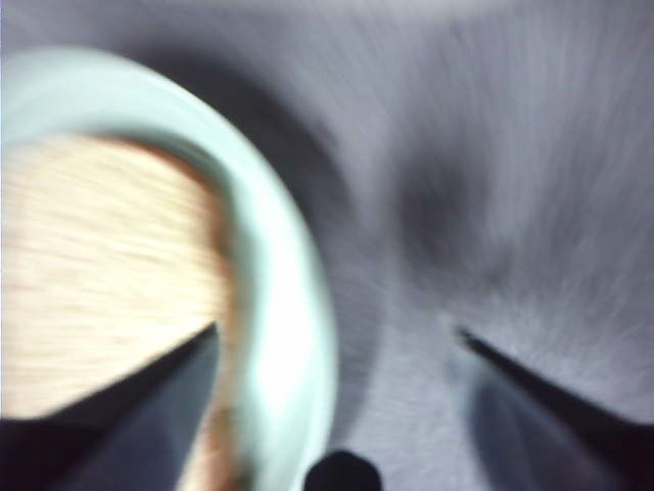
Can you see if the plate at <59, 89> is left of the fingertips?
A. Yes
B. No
A
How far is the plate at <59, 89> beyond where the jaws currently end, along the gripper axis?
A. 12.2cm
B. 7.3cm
B
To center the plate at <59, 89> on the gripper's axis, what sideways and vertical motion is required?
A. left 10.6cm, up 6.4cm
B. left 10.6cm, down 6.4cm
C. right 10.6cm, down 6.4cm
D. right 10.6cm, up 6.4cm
A
